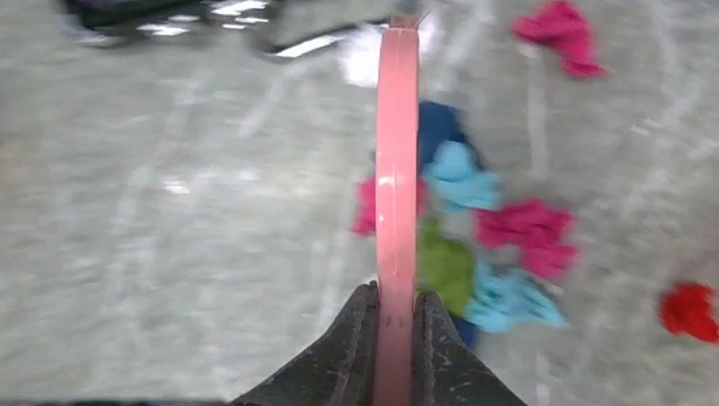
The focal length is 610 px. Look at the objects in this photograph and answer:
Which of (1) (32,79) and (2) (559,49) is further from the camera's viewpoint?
(1) (32,79)

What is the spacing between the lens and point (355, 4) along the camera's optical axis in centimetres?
40.3

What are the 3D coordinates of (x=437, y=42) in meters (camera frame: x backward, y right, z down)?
(-0.400, 0.053, -0.105)

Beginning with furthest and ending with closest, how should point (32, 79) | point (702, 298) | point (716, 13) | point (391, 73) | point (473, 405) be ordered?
point (32, 79) → point (716, 13) → point (702, 298) → point (391, 73) → point (473, 405)

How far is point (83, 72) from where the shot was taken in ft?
1.368

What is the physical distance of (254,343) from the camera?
411 mm

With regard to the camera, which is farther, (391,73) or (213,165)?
(213,165)

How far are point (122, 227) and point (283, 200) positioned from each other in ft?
0.352

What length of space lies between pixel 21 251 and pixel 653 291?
16.65 inches

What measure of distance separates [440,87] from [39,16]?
0.862 feet

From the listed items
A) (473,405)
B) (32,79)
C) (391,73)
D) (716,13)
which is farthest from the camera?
(32,79)

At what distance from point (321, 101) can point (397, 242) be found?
0.278 metres

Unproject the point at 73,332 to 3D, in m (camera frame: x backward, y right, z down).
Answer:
(-0.419, -0.188, 0.087)

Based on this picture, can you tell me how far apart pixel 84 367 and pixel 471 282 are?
0.263 meters

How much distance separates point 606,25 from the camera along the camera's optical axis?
39.2 centimetres

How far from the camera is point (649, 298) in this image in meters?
0.391

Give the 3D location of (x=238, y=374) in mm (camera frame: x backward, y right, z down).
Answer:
(-412, -80, 115)

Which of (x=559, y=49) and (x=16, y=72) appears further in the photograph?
(x=16, y=72)

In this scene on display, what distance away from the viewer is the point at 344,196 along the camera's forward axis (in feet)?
1.330

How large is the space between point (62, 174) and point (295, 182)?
0.152 m

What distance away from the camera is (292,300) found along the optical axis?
1.341 feet

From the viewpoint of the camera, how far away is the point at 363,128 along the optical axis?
15.90 inches

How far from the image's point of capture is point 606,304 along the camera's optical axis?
0.393 meters
